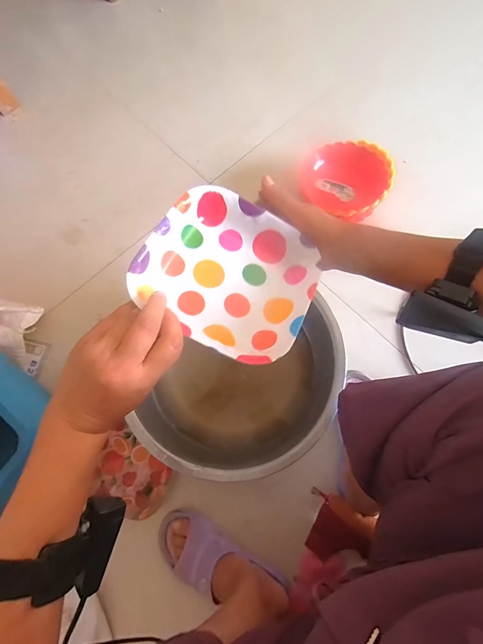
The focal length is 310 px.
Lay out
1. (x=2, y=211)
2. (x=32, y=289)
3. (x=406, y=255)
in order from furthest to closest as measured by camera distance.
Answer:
(x=2, y=211)
(x=32, y=289)
(x=406, y=255)

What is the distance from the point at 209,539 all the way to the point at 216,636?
17.4cm

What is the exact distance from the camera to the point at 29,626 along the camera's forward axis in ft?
0.676

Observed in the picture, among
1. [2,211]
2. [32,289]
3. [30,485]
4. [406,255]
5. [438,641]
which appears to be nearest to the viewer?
[438,641]

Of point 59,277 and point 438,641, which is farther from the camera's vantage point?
point 59,277

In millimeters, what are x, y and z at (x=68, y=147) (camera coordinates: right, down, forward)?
(-493, -498, 888)

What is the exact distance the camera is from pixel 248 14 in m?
1.159

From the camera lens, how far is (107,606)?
55.0 centimetres

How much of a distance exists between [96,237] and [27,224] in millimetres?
233

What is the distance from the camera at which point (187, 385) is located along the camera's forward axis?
631 millimetres

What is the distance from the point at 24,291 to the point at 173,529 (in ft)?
2.025

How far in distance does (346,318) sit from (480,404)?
0.478m

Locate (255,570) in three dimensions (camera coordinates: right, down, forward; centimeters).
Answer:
(2.3, 41.5, 52.0)

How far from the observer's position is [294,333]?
31.0 cm

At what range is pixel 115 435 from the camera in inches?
24.66

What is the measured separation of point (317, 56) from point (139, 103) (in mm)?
733

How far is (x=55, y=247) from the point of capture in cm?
78.6

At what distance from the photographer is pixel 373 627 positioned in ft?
0.772

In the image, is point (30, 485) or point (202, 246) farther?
point (202, 246)

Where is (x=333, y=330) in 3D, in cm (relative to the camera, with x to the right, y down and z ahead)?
(16.0, 1.5, 54.1)

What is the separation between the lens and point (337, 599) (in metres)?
0.258

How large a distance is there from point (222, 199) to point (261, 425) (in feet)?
1.516

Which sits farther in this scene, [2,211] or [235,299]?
[2,211]
